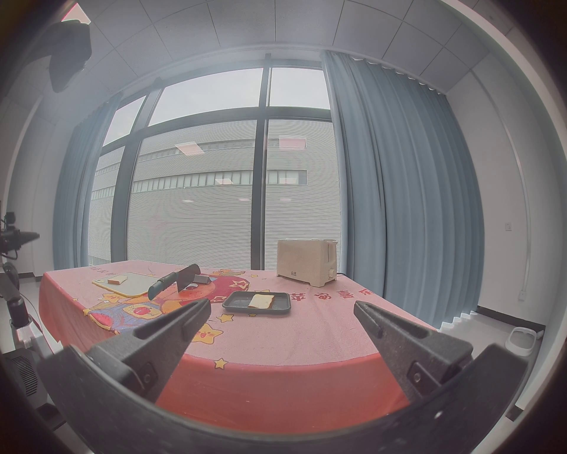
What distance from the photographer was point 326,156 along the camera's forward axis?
3.679 ft

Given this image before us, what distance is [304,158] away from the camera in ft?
3.70

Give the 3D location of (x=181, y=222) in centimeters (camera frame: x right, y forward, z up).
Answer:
(-84.3, 114.1, 4.3)

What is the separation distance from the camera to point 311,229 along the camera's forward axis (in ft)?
3.64

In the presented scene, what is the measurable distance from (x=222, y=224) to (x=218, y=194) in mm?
245

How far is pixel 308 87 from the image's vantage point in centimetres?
114.1

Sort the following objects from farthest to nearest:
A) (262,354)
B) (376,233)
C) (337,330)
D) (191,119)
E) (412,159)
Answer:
(191,119) → (412,159) → (376,233) → (337,330) → (262,354)

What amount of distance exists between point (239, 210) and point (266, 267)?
18.27 inches

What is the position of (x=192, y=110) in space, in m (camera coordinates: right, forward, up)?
(-0.904, 1.165, 1.164)

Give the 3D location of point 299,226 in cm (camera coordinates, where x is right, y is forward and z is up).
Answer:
(11.8, 111.3, 1.2)

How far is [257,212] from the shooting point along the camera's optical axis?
1062mm

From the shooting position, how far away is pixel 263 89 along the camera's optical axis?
3.733 ft

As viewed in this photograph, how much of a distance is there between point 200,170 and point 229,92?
2.855ft

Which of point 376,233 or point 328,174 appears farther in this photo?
point 328,174

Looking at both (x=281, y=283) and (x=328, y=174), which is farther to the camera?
(x=328, y=174)

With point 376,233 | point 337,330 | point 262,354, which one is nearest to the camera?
point 262,354

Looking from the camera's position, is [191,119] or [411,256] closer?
[411,256]

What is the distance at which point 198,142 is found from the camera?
115.8 centimetres

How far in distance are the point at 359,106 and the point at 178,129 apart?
1603mm

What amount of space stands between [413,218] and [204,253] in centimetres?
160.6

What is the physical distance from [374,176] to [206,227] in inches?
49.21

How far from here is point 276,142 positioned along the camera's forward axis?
3.733 feet

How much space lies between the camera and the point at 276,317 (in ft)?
1.02
